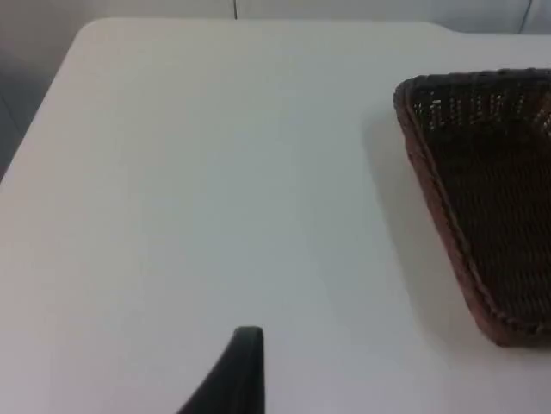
How far does the basket near 440,211 lie from the point of view of this shot? -> Approximately 444mm.
In this picture, how far from the camera is the spot at 14,213? -> About 520mm.
Which of the spot at 403,154 and the spot at 304,381 is at the front, depth-wise? -> The spot at 304,381 is nearer the lens.
how far away is the basket near 440,211 from the spot at 60,285 -> Somewhere around 334mm.
If I'm looking through this camera, how far away is the spot at 207,319? -> The camera is 444mm from the spot at 207,319.
What's the depth of the spot at 37,85 in this frame? -> Depth: 831mm.
